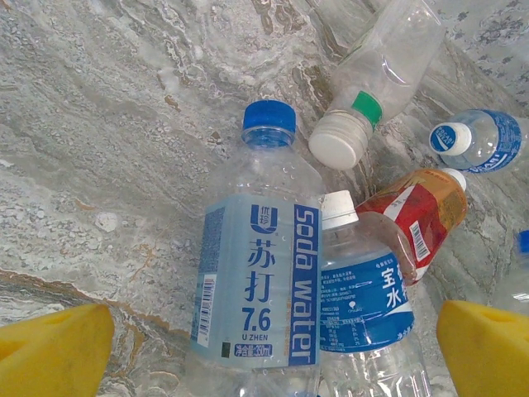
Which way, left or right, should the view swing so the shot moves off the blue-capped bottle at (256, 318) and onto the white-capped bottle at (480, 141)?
right
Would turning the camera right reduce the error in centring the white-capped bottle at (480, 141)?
yes
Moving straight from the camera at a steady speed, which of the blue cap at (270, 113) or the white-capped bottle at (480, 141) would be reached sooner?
the blue cap
